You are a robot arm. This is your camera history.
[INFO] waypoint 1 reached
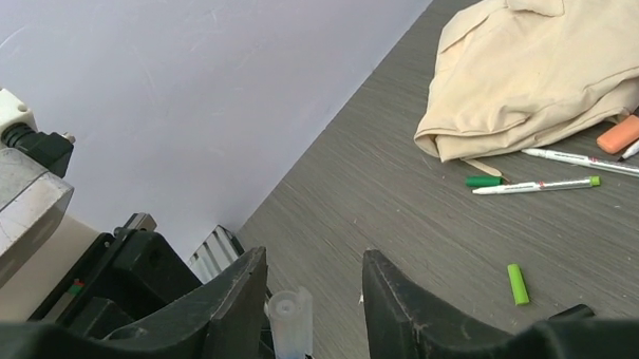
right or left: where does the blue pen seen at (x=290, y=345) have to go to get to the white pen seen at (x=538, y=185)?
Right.
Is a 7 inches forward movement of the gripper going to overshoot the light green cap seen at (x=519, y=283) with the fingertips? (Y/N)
Y.
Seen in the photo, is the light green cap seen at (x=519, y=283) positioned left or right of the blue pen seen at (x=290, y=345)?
Right.
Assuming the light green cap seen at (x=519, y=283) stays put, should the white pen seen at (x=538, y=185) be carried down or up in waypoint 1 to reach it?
Down.
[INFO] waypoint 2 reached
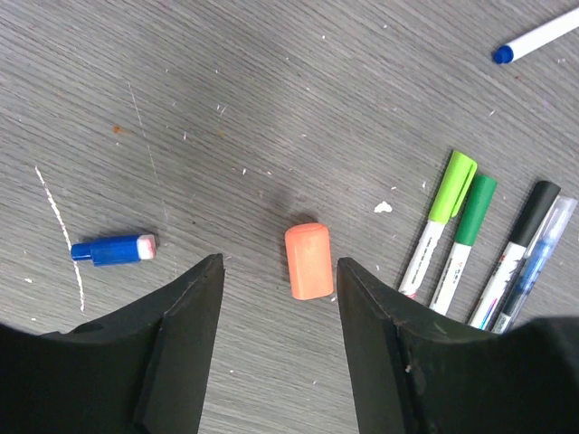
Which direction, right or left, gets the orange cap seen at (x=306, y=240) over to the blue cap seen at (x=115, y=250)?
Left.
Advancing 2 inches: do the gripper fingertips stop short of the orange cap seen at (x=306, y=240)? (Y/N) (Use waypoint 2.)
N.
